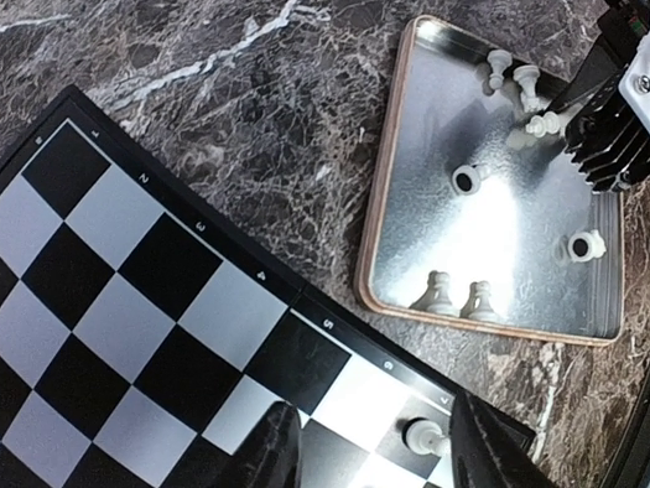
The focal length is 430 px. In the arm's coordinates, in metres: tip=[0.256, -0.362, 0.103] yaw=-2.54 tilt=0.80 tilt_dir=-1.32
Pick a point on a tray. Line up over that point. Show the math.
Tray: at (503, 234)
Going straight down, the gripper lands at: (314, 382)
Error right in the image: about 0.105 m
Error up in the image: about 0.070 m
Image right, in the arm's axes = (cos(yaw), sin(yaw)) = (cos(-2.54), sin(-2.54)) = (-0.824, -0.566)
Image up, in the arm's axes = (-sin(yaw), cos(yaw)) = (0.566, -0.824)
Move = error right * image right + error up * image up = 0.105 * (-0.824, -0.566) + 0.070 * (0.566, -0.824) = (-0.047, -0.117) m
New position = tip + move = (0.256, -0.362) + (-0.047, -0.117) = (0.209, -0.479) m
Distance to move = sqrt((-0.047)^2 + (-0.117)^2) = 0.126 m
Lined up before moving (within 0.02 m)? 0.126 >= 0.02, so no
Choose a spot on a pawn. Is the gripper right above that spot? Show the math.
Pawn: at (478, 309)
Going straight down, the gripper lands at: (314, 382)
Error right in the image: about 0.082 m
Error up in the image: about 0.030 m
Image right, in the arm's axes = (cos(yaw), sin(yaw)) = (cos(-2.54), sin(-2.54)) = (-0.824, -0.566)
Image up, in the arm's axes = (-sin(yaw), cos(yaw)) = (0.566, -0.824)
Move = error right * image right + error up * image up = 0.082 * (-0.824, -0.566) + 0.030 * (0.566, -0.824) = (-0.051, -0.071) m
New position = tip + move = (0.256, -0.362) + (-0.051, -0.071) = (0.205, -0.433) m
Distance to move = sqrt((-0.051)^2 + (-0.071)^2) = 0.087 m
Lined up (within 0.02 m)? 0.087 >= 0.02, so no
